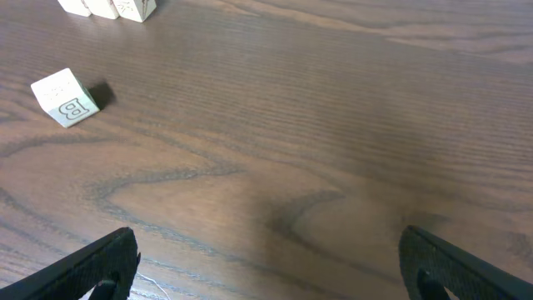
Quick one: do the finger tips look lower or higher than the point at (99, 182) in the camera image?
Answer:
Lower.
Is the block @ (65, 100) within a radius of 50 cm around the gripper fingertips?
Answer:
Yes.
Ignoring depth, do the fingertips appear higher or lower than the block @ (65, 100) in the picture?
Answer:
Lower.
